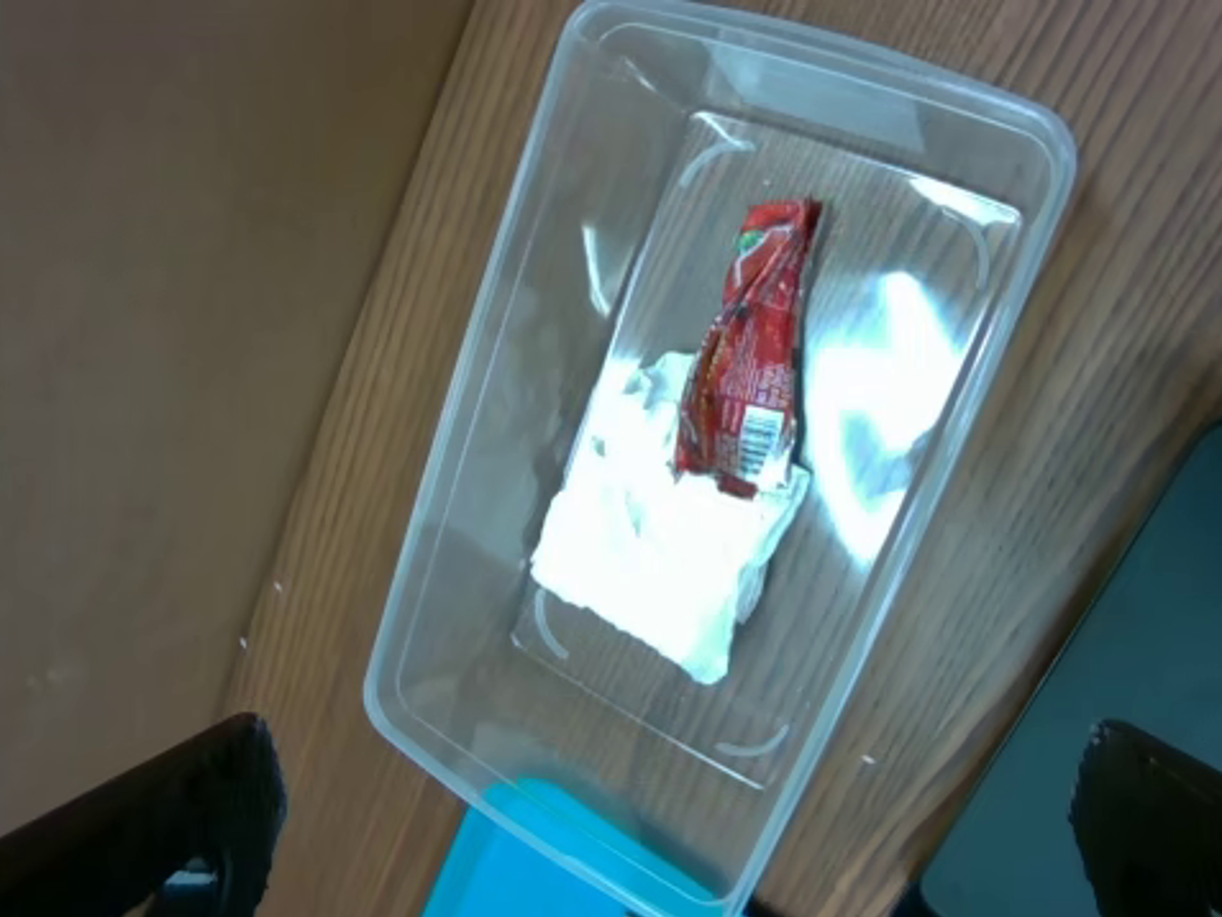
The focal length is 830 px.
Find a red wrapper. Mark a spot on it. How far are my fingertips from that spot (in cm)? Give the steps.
Where the fingertips would meet: at (672, 762), depth: about 9.5 cm
Red wrapper: at (736, 434), depth: about 35.6 cm
Forward = object depth - fingertip depth = 35.6 - 9.5 = 26.1 cm
Right of the fingertips: about 2.7 cm
Down from the fingertips: about -4.5 cm
Straight-line distance = sqrt(forward^2 + right^2 + down^2) = sqrt(26.1^2 + 2.7^2 + (-4.5)^2) = 26.6 cm
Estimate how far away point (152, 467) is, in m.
0.409
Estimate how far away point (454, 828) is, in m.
0.482
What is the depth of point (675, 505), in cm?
37.8
